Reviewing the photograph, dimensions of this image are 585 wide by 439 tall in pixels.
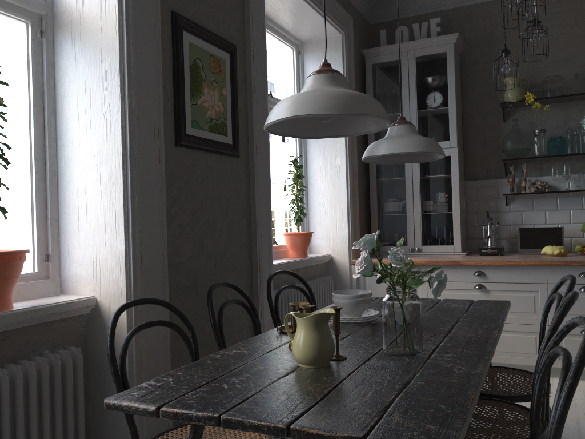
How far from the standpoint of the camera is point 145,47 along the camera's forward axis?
210cm

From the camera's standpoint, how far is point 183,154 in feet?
7.68

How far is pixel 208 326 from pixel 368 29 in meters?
3.62

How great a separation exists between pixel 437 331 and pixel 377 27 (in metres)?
3.85

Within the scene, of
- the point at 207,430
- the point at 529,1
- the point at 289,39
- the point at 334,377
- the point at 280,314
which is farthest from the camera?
the point at 289,39

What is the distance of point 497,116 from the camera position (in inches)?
180

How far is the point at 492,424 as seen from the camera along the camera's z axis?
1.79 meters

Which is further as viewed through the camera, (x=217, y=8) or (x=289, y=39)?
(x=289, y=39)

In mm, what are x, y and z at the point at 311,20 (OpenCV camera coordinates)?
(-26, -1562, 3970)

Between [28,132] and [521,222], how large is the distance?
386cm

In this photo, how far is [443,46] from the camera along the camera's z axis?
4380 millimetres

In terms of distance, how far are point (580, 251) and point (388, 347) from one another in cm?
301

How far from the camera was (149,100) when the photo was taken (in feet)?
6.92

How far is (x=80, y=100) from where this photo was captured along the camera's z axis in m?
2.09

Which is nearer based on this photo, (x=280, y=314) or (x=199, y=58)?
(x=199, y=58)

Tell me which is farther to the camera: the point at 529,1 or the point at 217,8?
the point at 529,1

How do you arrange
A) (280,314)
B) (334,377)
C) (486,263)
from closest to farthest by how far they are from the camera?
(334,377) < (280,314) < (486,263)

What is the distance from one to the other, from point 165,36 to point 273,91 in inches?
372

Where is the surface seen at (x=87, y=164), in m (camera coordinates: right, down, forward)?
(-0.93, -0.22, 2.08)

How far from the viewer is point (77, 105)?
82.4 inches

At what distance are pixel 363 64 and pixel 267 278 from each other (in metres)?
2.70

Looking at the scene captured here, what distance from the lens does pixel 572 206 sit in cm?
430

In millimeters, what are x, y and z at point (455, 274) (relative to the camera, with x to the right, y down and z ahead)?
(1092, 422, 3911)
